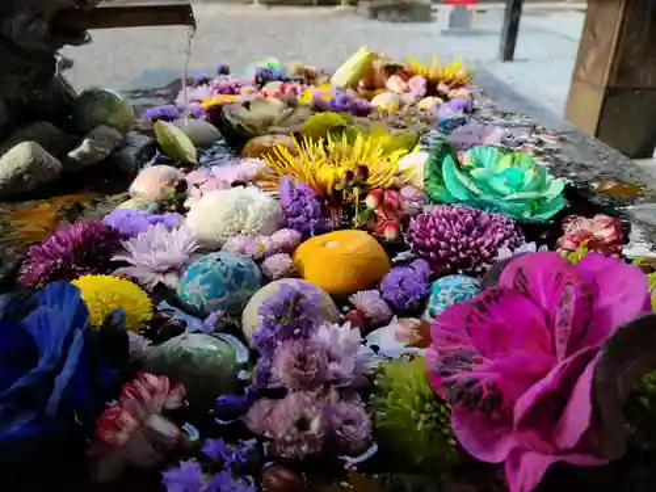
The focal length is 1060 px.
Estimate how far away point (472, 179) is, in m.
1.071
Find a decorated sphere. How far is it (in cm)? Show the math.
Location: (197, 366)
Edge pixels: (148, 350), (238, 379)
Size in the image = sqrt((238 - 148)**2 + (379 - 350)**2) = 95 px
Physical size ~ 7.3 cm
Distance from the camera = focal length * physical size / size in the image = 1060 * 7.3 / 95 = 81.5 cm
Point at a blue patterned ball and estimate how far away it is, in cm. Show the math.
Location: (219, 282)
Edge pixels: (177, 291), (261, 274)
Size in the image = sqrt((261 - 177)**2 + (291 - 274)**2) = 86 px
Physical size ~ 7.4 cm
Distance from the camera = focal length * physical size / size in the image = 1060 * 7.4 / 86 = 91.2 cm
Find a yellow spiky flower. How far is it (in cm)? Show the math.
Location: (332, 163)
Edge pixels: (268, 165), (406, 152)
Size in the image = sqrt((406 - 268)**2 + (165 - 152)**2) = 139 px
Physical size ~ 14.4 cm
Distance from the camera = focal length * physical size / size in the image = 1060 * 14.4 / 139 = 109.8 cm
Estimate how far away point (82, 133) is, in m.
1.170
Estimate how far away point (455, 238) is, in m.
0.979
